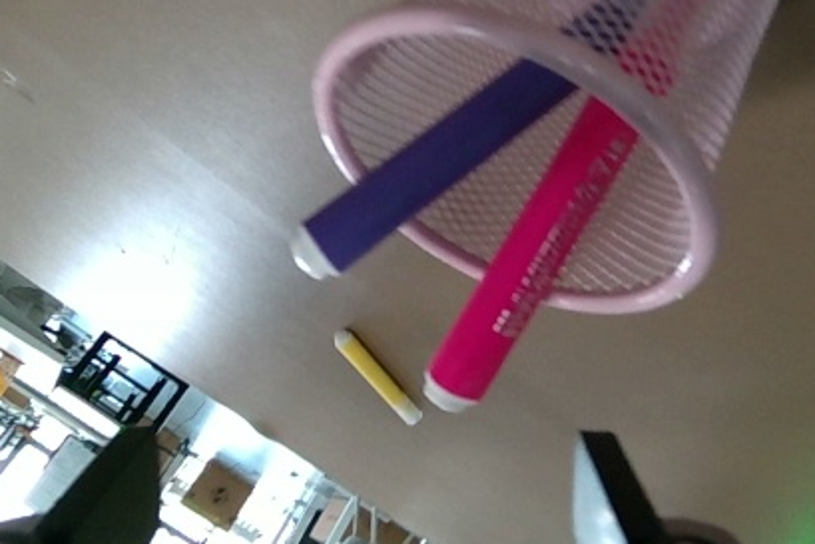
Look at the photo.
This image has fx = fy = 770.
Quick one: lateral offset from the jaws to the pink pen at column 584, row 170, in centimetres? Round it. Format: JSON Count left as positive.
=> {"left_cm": -5}
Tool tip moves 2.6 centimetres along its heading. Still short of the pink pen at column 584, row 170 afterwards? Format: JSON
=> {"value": false}
